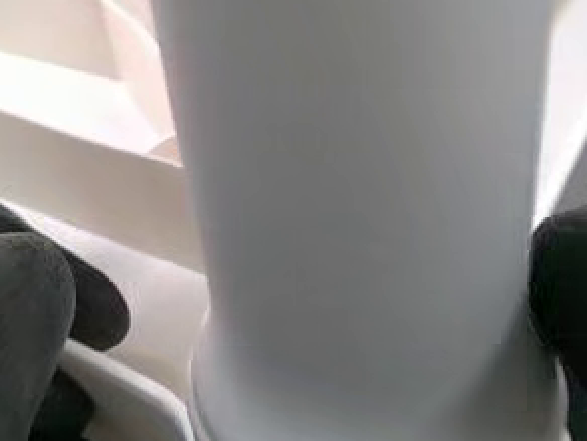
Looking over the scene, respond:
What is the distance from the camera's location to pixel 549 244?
92mm

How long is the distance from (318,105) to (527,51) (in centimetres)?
1.8

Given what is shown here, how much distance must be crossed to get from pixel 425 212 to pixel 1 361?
0.142ft

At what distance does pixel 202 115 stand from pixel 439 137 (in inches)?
0.77

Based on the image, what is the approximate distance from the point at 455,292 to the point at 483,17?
26mm

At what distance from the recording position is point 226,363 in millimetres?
86

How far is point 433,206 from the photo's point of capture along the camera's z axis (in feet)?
0.224

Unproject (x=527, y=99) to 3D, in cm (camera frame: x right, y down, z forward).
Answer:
(1.9, -1.0, 6.9)

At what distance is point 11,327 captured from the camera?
81mm

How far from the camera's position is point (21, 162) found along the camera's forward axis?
220mm

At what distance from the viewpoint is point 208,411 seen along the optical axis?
0.295ft

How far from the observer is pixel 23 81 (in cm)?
27.9

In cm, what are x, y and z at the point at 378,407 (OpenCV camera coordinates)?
(0.8, 1.8, 8.1)

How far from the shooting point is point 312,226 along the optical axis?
0.069 metres

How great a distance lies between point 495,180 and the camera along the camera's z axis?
0.070m

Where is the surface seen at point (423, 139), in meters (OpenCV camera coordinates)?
(0.010, -0.006, 0.064)

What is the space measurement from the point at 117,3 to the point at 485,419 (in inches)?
9.90

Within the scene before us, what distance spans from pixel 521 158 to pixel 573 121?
0.579 feet
